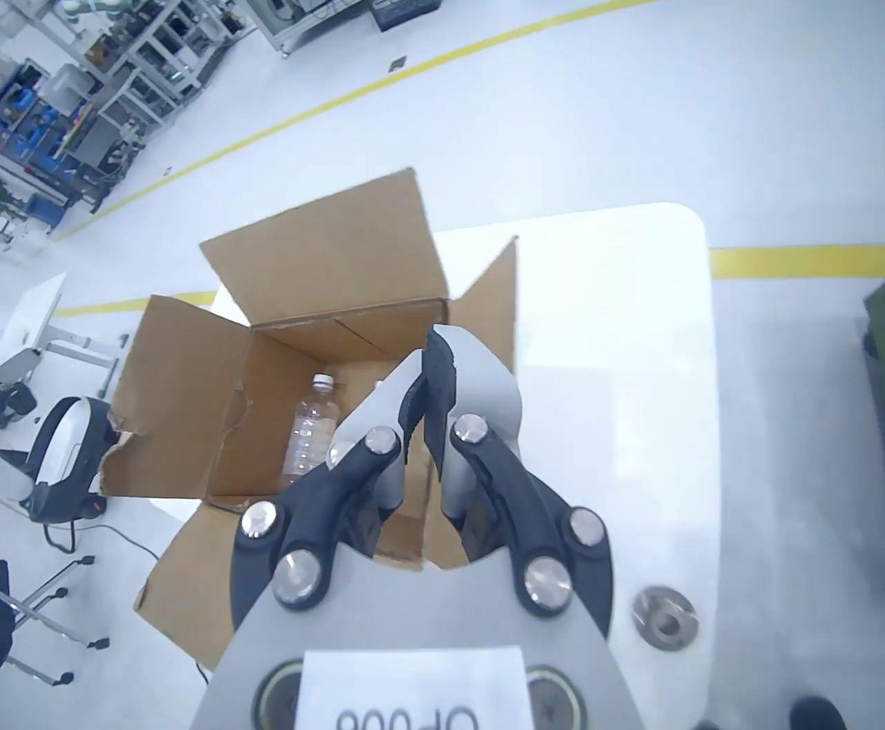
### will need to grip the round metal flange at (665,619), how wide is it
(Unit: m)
about 0.058 metres

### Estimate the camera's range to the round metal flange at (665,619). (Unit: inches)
about 11.0 inches

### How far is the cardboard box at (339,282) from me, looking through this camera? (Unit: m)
about 0.359 metres

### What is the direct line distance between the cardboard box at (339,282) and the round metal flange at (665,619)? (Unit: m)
about 0.457 metres

